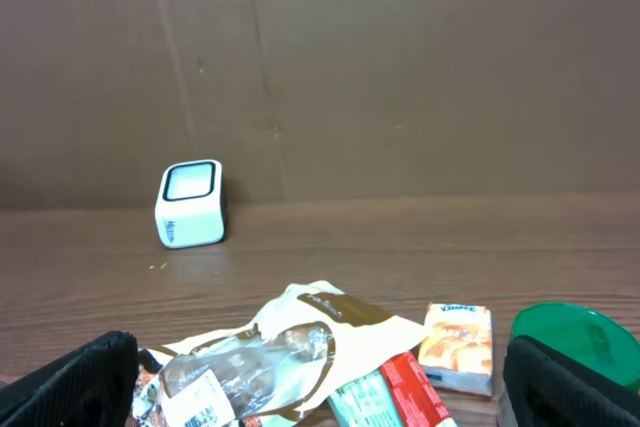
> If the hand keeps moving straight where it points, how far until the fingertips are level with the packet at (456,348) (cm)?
about 15.3 centimetres
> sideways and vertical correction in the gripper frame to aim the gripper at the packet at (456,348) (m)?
right 0.102 metres, down 0.145 metres
